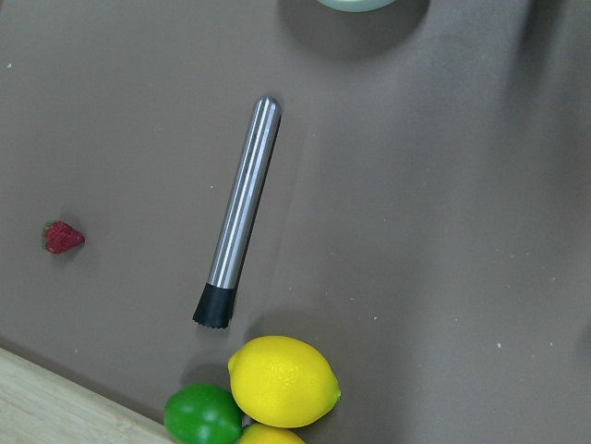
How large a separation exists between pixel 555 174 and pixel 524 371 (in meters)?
0.15

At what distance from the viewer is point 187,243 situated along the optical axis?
405 millimetres

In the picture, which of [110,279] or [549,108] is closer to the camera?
[549,108]

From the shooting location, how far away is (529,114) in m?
0.34

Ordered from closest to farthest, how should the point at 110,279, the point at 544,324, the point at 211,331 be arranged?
the point at 544,324 < the point at 211,331 < the point at 110,279

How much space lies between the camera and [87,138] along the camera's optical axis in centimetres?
43.9

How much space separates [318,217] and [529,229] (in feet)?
0.56

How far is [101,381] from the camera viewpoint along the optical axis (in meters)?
0.42

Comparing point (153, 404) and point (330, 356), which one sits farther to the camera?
point (153, 404)

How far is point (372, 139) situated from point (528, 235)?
146 millimetres

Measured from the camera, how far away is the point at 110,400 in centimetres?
41.1

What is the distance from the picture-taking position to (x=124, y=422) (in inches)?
15.56

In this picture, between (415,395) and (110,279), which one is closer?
(415,395)

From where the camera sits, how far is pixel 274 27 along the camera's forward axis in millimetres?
395

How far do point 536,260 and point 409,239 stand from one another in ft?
0.32

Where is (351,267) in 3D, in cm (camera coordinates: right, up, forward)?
(4.7, -4.0, 36.7)

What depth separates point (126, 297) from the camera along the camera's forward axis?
0.42 m

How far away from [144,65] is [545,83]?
363mm

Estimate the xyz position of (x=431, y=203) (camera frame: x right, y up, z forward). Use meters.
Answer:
(0.112, 0.015, 0.354)

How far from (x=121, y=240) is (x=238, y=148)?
15.0cm

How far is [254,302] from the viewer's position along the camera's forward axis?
38.6 centimetres

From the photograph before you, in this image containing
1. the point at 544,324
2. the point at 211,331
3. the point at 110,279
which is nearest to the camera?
the point at 544,324

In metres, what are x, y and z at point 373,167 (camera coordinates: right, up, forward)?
(0.066, 0.045, 0.367)
